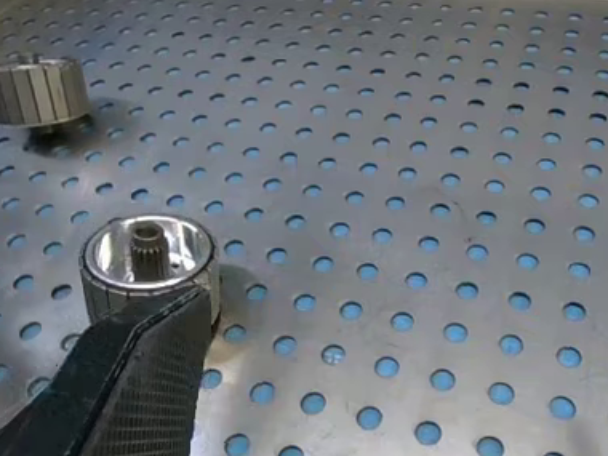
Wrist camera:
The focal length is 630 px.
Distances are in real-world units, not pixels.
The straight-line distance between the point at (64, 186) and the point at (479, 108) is 0.156 meters.
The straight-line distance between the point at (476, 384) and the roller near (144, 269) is 0.091 meters.
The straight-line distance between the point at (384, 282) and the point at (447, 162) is 0.056 meters.
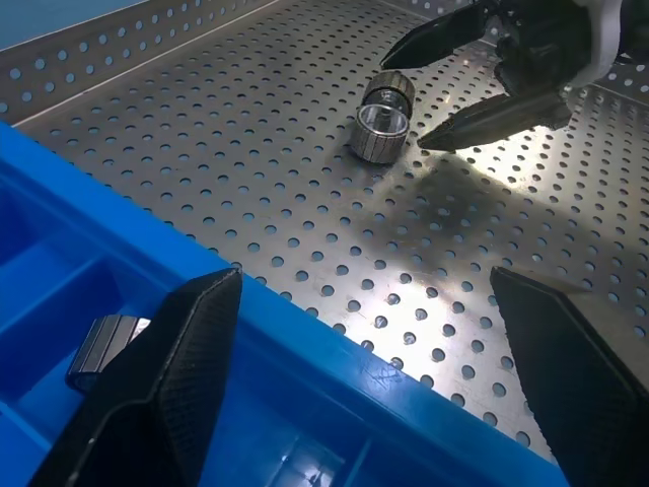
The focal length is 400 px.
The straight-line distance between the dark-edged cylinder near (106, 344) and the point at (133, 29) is 0.248 meters.
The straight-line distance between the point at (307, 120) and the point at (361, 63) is 0.104 meters.
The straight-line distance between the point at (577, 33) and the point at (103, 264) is 0.254 meters.
